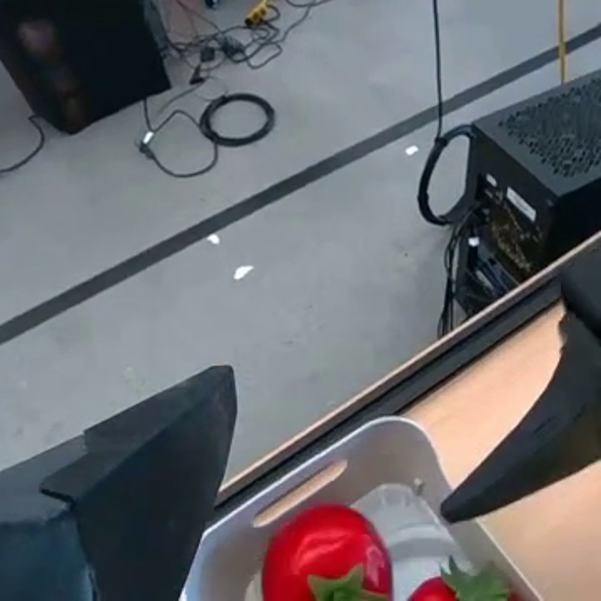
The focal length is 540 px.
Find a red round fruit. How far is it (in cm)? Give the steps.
Location: (324, 558)
Endpoints: (267, 552), (386, 552)
Span in the image = 386 - 267 = 119 px
Physical span ≈ 6.0 cm
Distance = focal length · physical span / span in the image = 540 · 6.0 / 119 = 27.2 cm
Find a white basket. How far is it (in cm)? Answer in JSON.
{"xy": [391, 483], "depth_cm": 33.0}
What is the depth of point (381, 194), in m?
1.755
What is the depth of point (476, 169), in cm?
105.6
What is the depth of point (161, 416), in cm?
8.0
